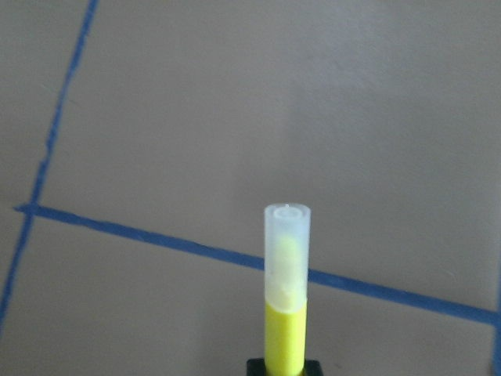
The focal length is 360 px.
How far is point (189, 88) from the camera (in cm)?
33.6
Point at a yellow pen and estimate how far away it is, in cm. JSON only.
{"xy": [286, 219], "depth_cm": 12.8}
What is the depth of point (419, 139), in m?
0.296
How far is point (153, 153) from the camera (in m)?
0.331
